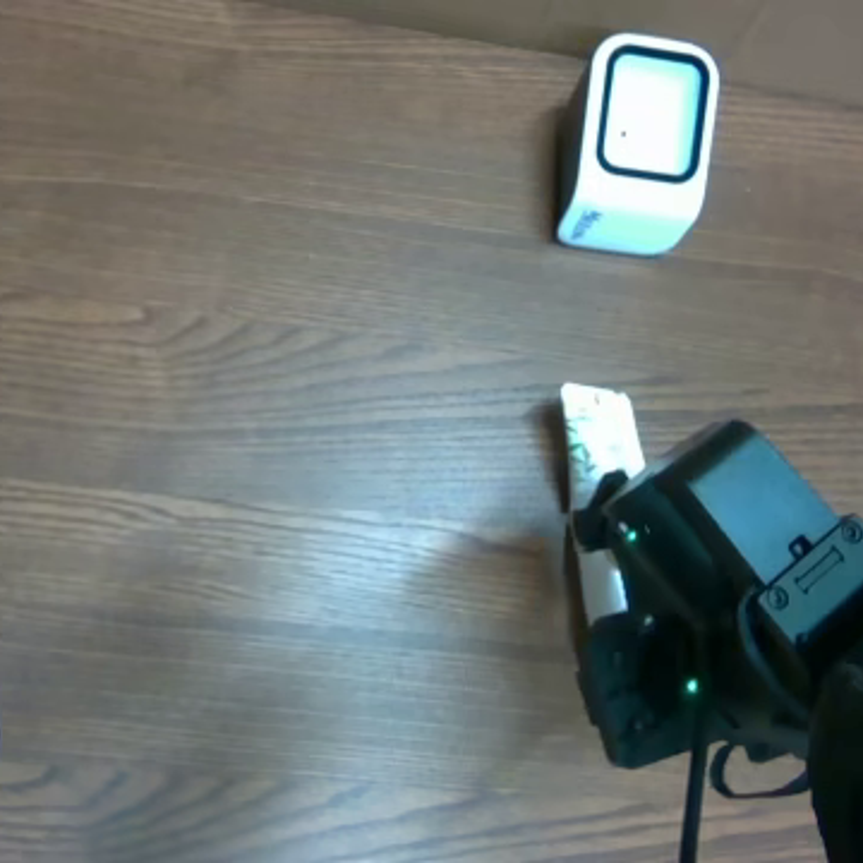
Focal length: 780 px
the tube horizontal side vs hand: Right.
